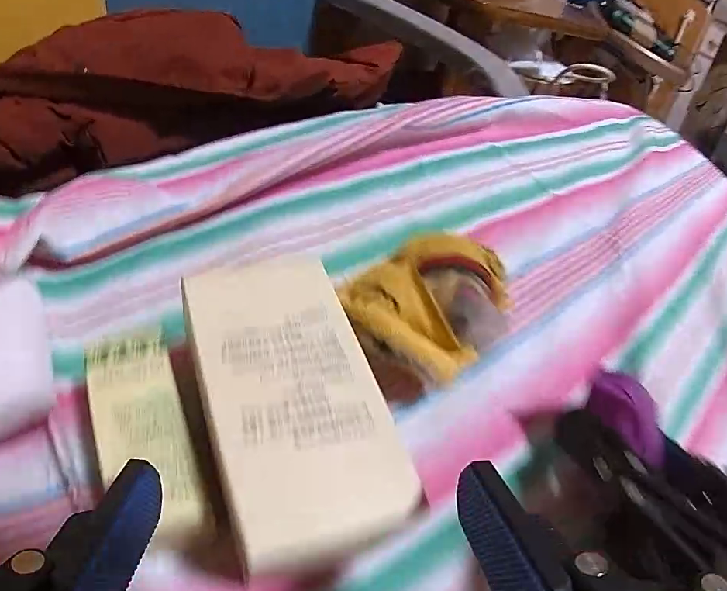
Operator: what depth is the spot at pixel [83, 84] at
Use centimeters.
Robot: 29.8
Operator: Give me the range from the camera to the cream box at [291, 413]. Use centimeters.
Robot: 12.7
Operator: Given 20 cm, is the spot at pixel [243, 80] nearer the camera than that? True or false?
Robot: false
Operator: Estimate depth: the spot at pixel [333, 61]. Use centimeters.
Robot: 43.6
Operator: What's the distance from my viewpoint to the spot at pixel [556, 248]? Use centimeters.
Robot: 29.0
